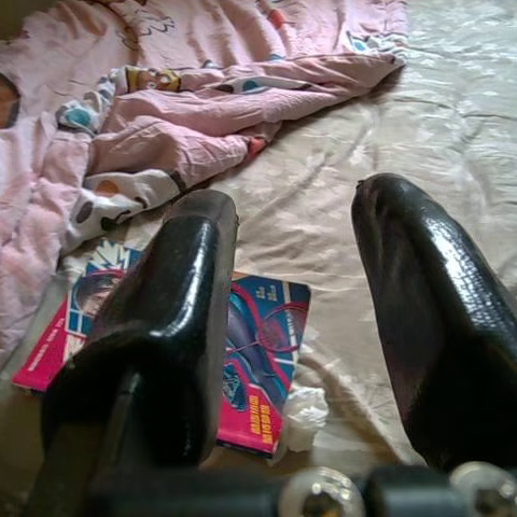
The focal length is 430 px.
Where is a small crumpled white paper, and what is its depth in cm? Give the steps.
Pixel: (303, 411)
Endpoints: (306, 387), (306, 449)
Span in the image = 449 − 387 = 62 px
Actual span ≈ 4.4 cm
Depth = focal length × actual span / span in the image = 430 × 4.4 / 62 = 30.5 cm
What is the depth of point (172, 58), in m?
0.68
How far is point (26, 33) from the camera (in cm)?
69.8
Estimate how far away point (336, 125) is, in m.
0.62
